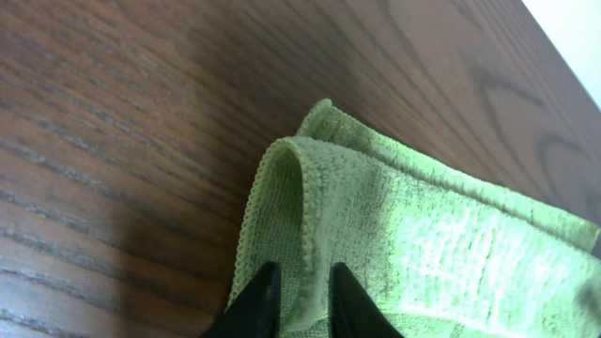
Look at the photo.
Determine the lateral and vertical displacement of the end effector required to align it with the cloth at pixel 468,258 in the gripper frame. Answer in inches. right 4 in, then down 2 in
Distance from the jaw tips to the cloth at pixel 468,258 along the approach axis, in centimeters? 7 cm
